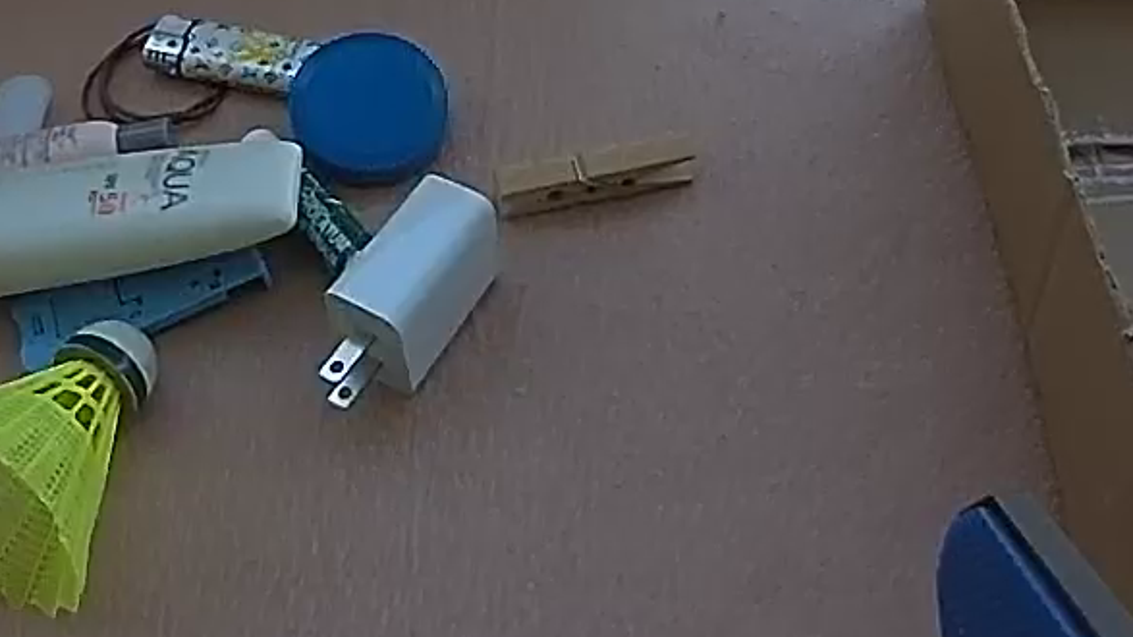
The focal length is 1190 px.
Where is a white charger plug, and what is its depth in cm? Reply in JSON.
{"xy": [410, 284], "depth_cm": 29.7}
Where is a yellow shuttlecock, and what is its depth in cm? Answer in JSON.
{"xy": [24, 456], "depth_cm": 25.4}
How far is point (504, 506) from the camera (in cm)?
28.8
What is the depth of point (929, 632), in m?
0.249
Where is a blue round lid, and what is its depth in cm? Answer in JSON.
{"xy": [363, 101], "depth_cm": 36.6}
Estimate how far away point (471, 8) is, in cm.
41.6
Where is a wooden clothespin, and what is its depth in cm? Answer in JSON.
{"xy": [599, 174], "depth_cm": 34.2}
